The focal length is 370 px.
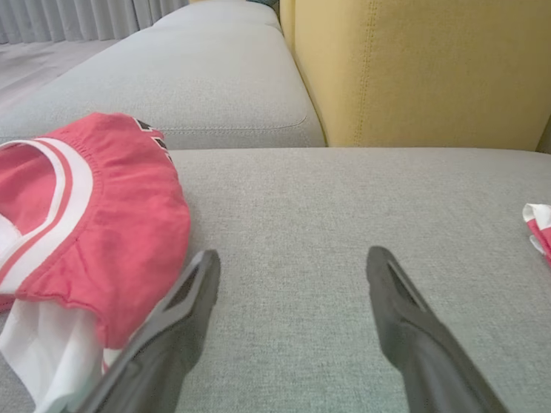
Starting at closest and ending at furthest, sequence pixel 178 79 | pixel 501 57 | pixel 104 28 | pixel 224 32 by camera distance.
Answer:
pixel 501 57 < pixel 178 79 < pixel 224 32 < pixel 104 28

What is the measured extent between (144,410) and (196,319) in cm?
2.5

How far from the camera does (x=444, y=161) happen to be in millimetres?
365

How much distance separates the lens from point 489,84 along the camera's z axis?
47.1 centimetres

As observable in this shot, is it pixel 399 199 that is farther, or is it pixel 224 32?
pixel 224 32

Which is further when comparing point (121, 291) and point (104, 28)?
point (104, 28)

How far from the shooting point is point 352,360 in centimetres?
17.1

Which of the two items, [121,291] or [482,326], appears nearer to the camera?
[121,291]

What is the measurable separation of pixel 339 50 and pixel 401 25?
111 mm

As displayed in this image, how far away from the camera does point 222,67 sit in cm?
75.9

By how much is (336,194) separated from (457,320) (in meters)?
0.139

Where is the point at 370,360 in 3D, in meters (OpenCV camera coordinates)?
(0.046, 0.074, 0.170)

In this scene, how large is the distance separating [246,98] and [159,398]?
599mm

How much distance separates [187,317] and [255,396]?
9.6cm

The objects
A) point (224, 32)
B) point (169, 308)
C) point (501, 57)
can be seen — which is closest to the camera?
point (169, 308)

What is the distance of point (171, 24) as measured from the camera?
1416 mm

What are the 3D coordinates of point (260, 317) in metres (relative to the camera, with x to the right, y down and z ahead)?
(-0.008, 0.059, 0.191)

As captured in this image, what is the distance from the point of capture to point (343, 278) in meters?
0.214

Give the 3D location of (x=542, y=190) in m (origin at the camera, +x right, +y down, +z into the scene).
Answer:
(0.235, -0.014, 0.313)

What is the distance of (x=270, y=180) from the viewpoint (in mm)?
321

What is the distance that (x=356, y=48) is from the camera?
1.612 feet

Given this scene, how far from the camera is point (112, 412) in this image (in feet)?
0.195

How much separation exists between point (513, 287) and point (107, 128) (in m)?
0.267
